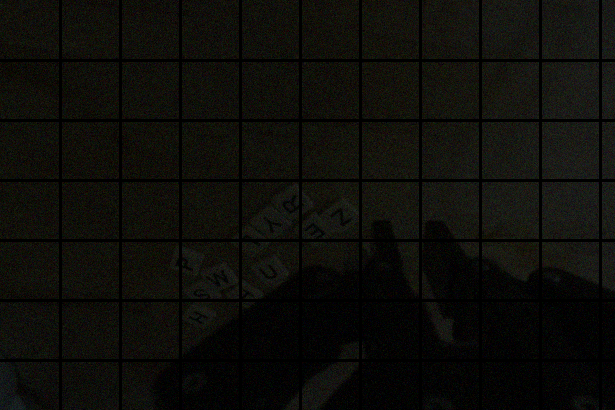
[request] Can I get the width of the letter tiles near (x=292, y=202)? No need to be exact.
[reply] ~20mm.
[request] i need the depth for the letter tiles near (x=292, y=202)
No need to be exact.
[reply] ~243mm.
